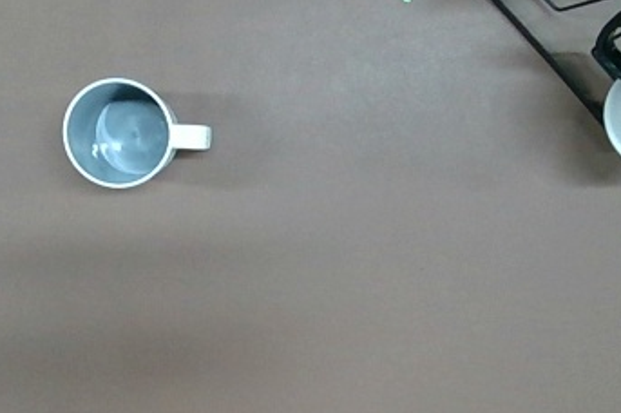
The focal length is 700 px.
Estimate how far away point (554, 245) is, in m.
0.620
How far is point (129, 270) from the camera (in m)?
0.641
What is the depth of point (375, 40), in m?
0.599
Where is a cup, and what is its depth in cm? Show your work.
Pixel: (120, 131)
Endpoints: (71, 102), (165, 164)
Apparent size = √((165 - 71)² + (164 - 102)²) = 113 px
Physical size ≈ 9.8 cm
Distance = focal length · physical size / apparent size = 700 · 9.8 / 113 = 60.7 cm
